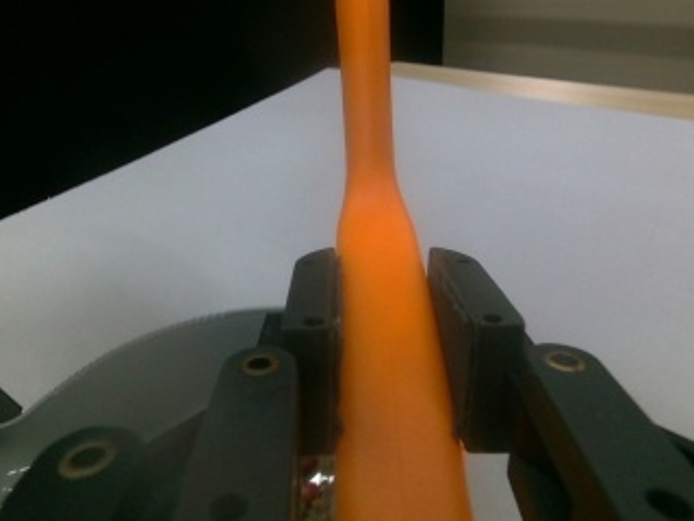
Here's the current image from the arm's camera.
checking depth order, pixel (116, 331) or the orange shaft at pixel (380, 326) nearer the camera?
orange shaft at pixel (380, 326)

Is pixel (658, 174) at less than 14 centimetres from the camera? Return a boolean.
False

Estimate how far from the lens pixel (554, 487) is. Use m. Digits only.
0.064

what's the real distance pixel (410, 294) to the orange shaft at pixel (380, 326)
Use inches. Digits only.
0.4

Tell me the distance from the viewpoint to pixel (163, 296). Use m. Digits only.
0.265

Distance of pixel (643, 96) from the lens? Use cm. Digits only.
41.7

